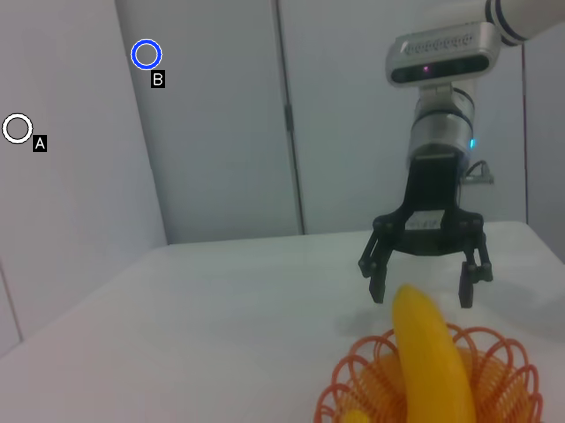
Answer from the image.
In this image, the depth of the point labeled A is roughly 24.1 in.
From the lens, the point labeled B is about 33.8 in away.
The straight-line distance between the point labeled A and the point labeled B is 12.0 in.
